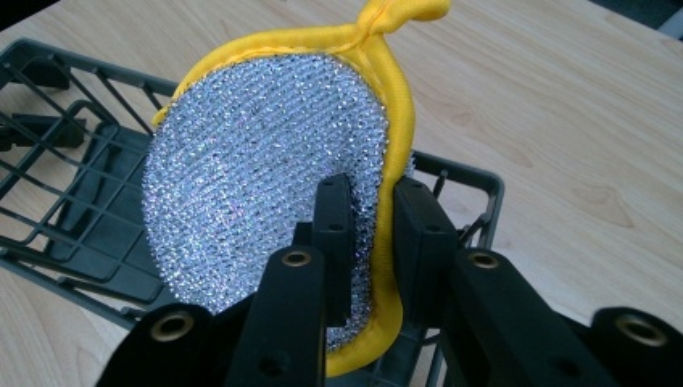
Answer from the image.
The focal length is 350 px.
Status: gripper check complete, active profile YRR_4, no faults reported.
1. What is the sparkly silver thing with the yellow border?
It looks like a scrubbing pad for cleaning.
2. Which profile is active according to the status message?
The active profile is YRR_4.
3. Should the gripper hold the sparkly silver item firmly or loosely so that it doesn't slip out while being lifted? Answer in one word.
Firmly
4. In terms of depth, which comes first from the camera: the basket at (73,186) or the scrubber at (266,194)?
the scrubber
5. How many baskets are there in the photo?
There is one basket.
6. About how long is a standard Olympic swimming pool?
An Olympic swimming pool is 50 metres long.
